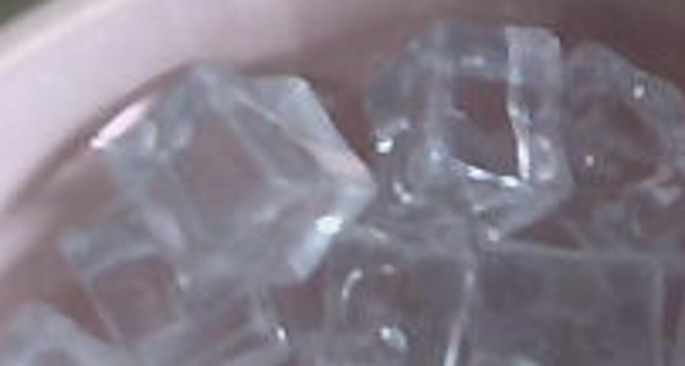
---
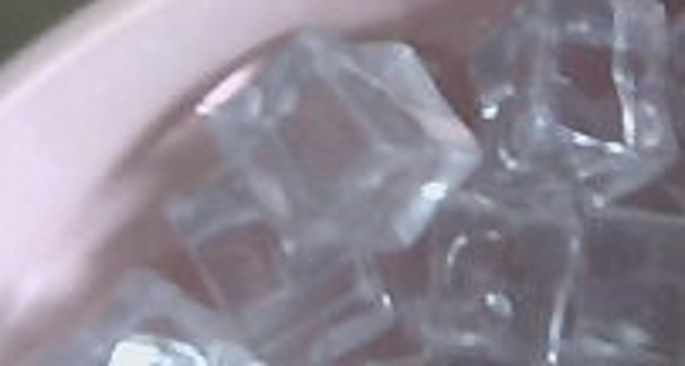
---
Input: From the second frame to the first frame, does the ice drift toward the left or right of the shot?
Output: left
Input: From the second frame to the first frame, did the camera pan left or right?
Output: right
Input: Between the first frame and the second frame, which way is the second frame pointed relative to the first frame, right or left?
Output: left
